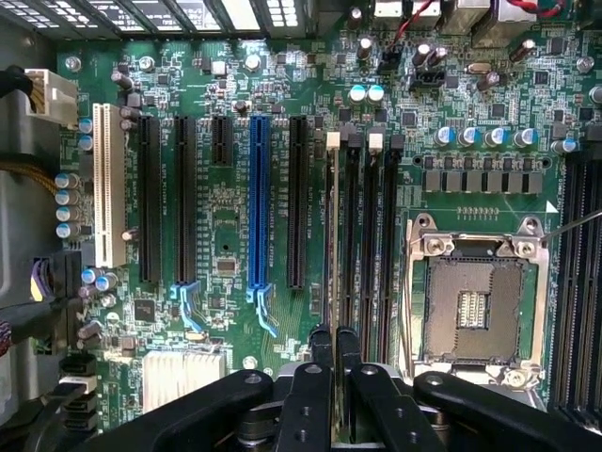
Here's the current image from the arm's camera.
Question: Estimate how far from the lens the empty processor socket @ (475, 301) is. Measure in mm. Roughly is fine.
Answer: 198

Question: distance from camera to the motherboard @ (226, 235) in mm? Roughly is fine.
Answer: 205

Question: How far off is pixel (315, 169) from whoever took this picture in mm? Roughly is fine.
Answer: 199

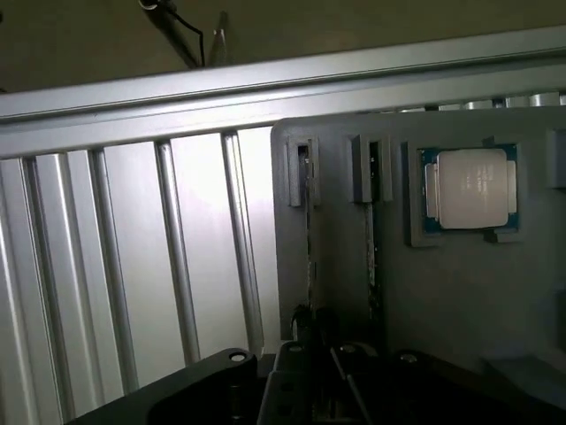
Question: Estimate how far from the lens the grey holder @ (443, 293) is. Measure in mm. Roughly is fine.
Answer: 195

Question: distance from camera to the processor chip @ (469, 186) in mm? Roughly is fine.
Answer: 179

Question: How far off is pixel (117, 194) from whoever took this picture in mm? Roughly is fine.
Answer: 202

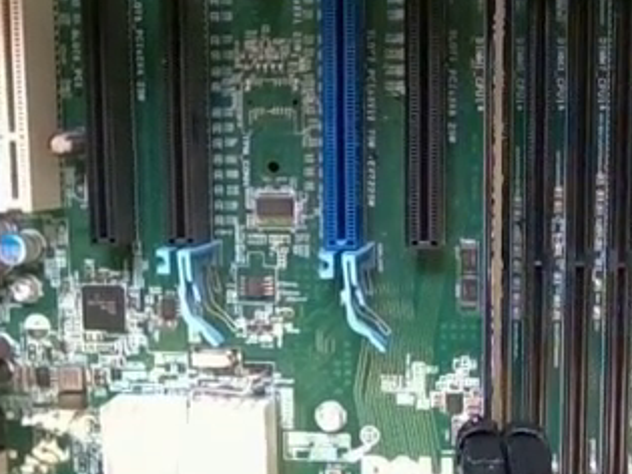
Question: Estimate how far from the lens the ram @ (498, 175) is. Measure in mm. Roughly is fine.
Answer: 191

Question: distance from camera to pixel (269, 444) in mm? Roughly is fine.
Answer: 211

Question: How far off is pixel (267, 456) from whoever took this picture in mm? Roughly is fine.
Answer: 211

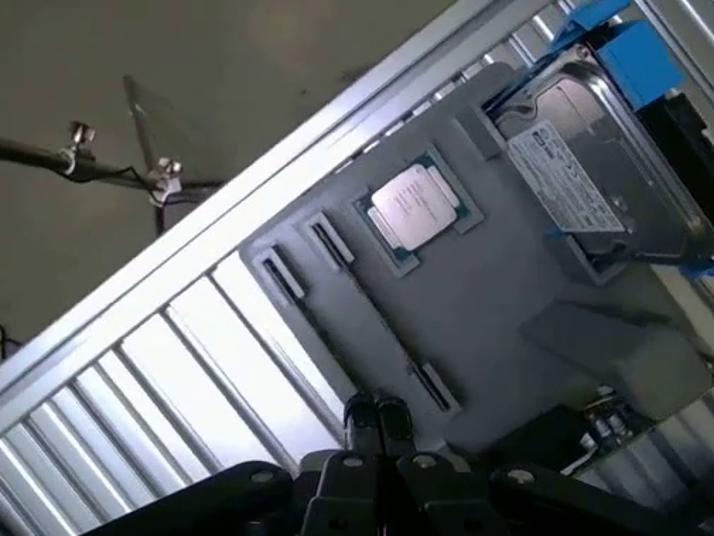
Question: Estimate how far from the lens pixel (163, 204) is. Measure in mm. Roughly is fine.
Answer: 829

Question: distance from camera to the square processor chip @ (413, 207) in mm? Roughly is fine.
Answer: 333

Question: How far off is pixel (436, 205) from whoever took this picture in mm? Roughly is fine.
Answer: 334

